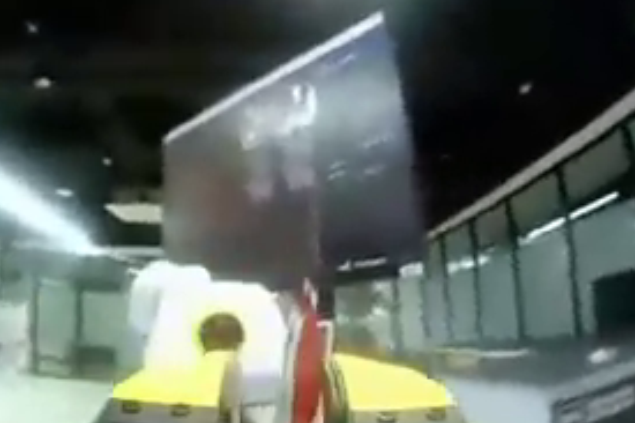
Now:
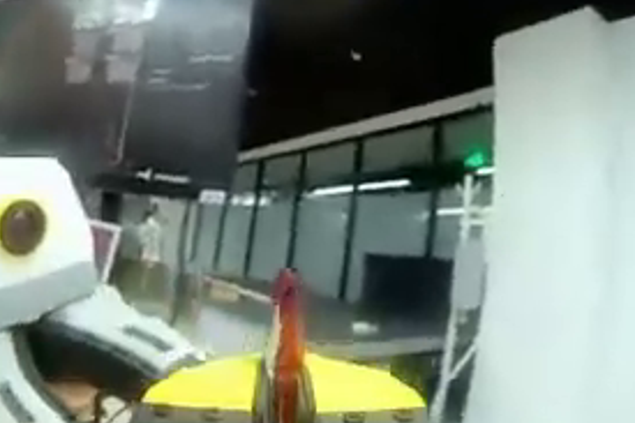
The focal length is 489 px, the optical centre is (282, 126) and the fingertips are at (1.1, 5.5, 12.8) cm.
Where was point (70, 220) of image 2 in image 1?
[265, 323]
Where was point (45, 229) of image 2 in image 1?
[243, 336]
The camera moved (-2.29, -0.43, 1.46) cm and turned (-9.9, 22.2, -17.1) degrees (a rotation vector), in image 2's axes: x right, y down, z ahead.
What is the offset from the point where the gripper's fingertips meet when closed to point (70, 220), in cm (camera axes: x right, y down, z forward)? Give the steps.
Match in image 1: (265, 323)
Lens distortion: too large to triangulate
Estimated depth ≈ 18.1 cm
Right of the camera ≈ -8.5 cm
Down from the camera ≈ 3.8 cm
Offset = (right, down, depth) - fingertips = (-8.5, 3.8, 18.1) - (1.1, 5.5, 12.8) = (-9.6, -1.7, 5.3) cm
Between the fingers? no
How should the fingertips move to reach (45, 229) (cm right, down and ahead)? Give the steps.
Match in image 1: (243, 336)
Lens distortion: too large to triangulate
Estimated depth ≈ 17.1 cm
Right of the camera ≈ -9.2 cm
Down from the camera ≈ 4.0 cm
Offset = (right, down, depth) - fingertips = (-9.2, 4.0, 17.1) - (1.1, 5.5, 12.8) = (-10.3, -1.5, 4.3) cm
Between the fingers? no
